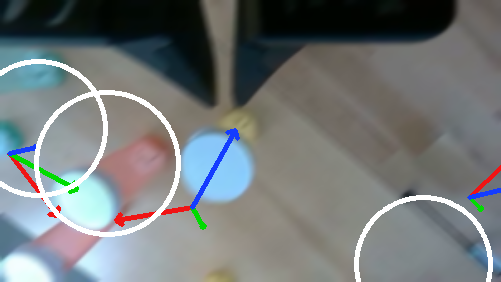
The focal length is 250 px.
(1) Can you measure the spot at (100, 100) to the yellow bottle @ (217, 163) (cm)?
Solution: Just about 10.8 centimetres.
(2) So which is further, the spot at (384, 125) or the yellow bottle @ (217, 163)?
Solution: The spot at (384, 125) is the farther one.
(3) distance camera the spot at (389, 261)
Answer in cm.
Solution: Depth: 16.2 centimetres.
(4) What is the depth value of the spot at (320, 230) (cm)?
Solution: The spot at (320, 230) sits about 16.2 centimetres away.
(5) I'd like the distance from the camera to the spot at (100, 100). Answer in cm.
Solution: 15.5 centimetres or so.
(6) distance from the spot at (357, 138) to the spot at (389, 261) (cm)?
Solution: Somewhere around 15.5 centimetres.
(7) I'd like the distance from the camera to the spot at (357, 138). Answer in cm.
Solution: It's 29.0 centimetres away.
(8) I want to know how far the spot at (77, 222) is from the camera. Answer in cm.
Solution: Estimated at 10.5 centimetres.
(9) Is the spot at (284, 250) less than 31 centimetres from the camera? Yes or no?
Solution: yes
